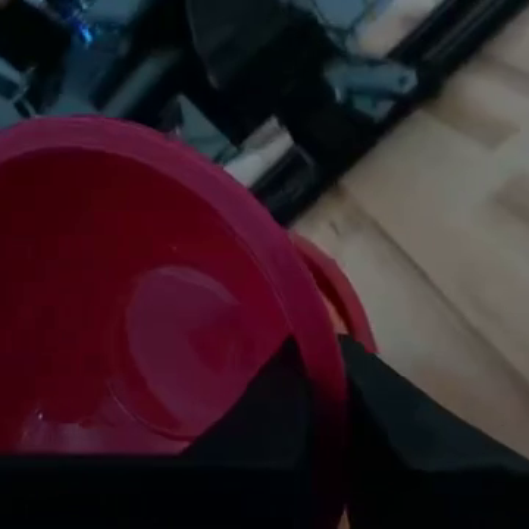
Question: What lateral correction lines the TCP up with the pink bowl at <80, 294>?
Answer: left by 6.8 cm

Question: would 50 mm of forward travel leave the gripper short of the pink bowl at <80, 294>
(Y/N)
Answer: N

